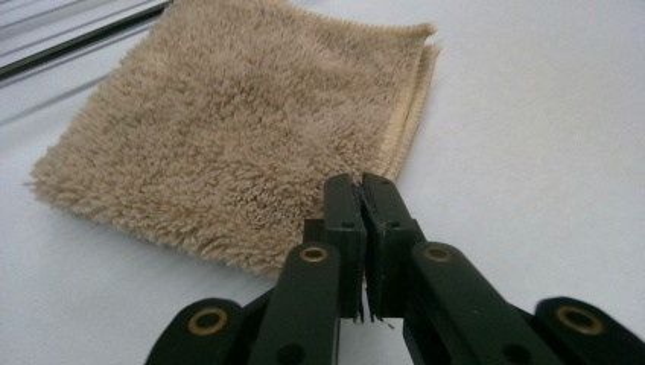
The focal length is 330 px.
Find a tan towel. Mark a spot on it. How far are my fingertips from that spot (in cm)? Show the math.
Where the fingertips would meet: pixel (351, 204), depth ≈ 11.4 cm
Tan towel: pixel (262, 99), depth ≈ 14.1 cm
Ahead = object depth - fingertip depth = 14.1 - 11.4 = 2.7 cm
Right of the fingertips ≈ -3.5 cm
Down from the fingertips ≈ -4.3 cm
Distance = √(ahead² + right² + down²) = √(2.7² + (-3.5)² + (-4.3)²) = 6.2 cm
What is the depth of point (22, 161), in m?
0.13
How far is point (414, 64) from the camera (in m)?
0.15
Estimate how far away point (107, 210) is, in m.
0.09
